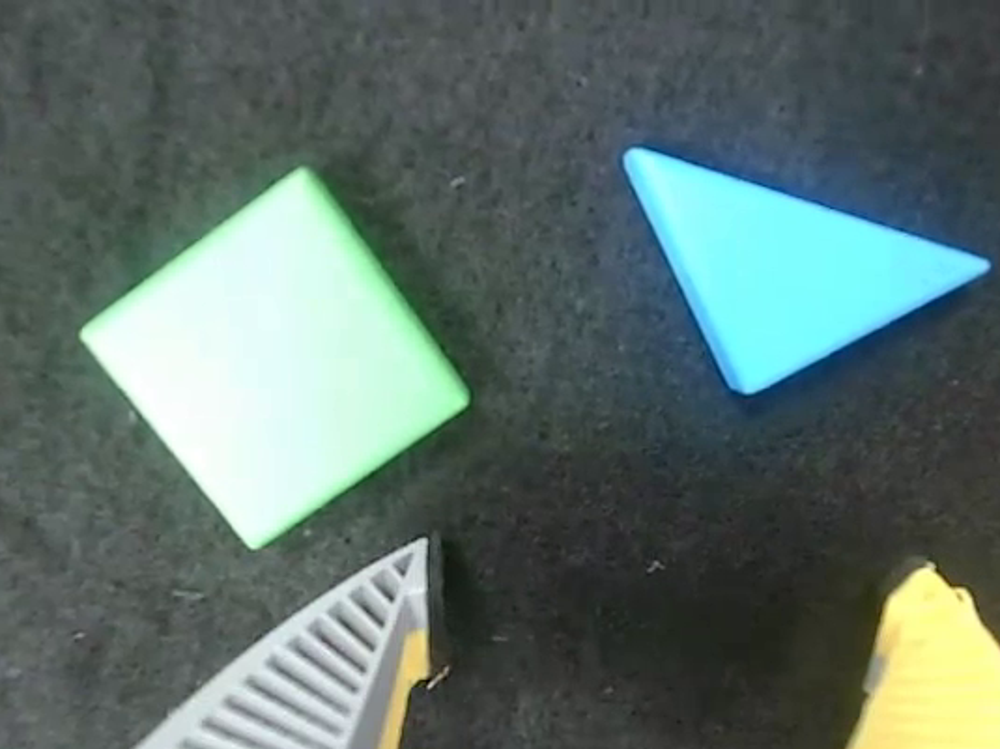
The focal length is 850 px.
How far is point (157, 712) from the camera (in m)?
0.128
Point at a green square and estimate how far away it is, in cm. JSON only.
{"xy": [279, 357], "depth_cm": 10.6}
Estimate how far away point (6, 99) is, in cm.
10.7
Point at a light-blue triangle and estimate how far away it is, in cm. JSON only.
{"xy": [782, 271], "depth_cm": 10.6}
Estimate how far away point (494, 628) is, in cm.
12.6
